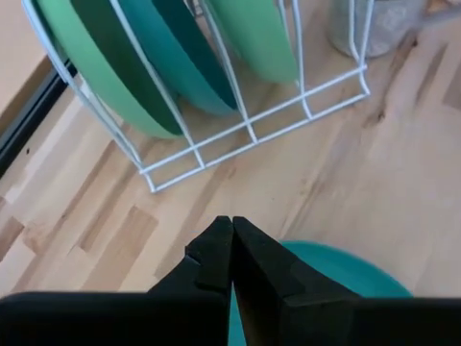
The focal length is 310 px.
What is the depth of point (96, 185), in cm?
43.4
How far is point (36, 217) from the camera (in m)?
0.442
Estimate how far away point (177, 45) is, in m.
0.226
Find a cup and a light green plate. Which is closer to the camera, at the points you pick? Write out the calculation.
Cup: at (400, 15), depth ~ 32.1 cm
Light green plate: at (82, 22), depth ~ 21.0 cm
Compare the depths: 21.0 < 32.1
Closer to the camera: light green plate
